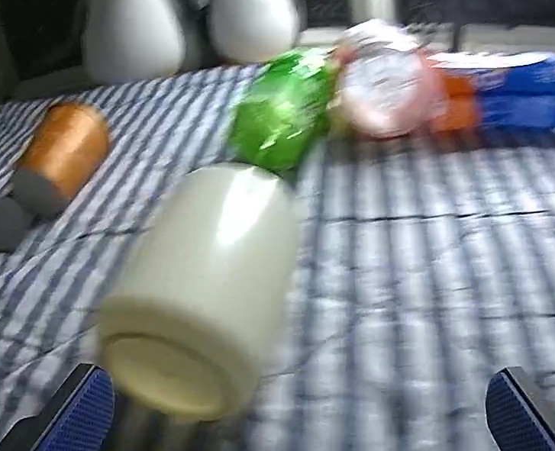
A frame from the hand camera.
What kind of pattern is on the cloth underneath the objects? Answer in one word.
Stripes
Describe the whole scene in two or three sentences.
A pale, cup-like container lies on its side on a wrinkled striped cloth, with an orange and dark cylindrical object to its left. Behind it are a shiny green item, a clear and pinkish item, and an orange and blue item, with white rounded objects at the back. Two blue-grey gripper tips show at the bottom corners.
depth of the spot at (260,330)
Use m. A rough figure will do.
Somewhere near 0.16 m.
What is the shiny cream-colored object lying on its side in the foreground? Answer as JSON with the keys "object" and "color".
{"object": "cup-like container", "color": "cream"}
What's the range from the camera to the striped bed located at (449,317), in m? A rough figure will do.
The depth is 0.22 m.
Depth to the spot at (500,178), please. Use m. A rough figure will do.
It's about 0.32 m away.
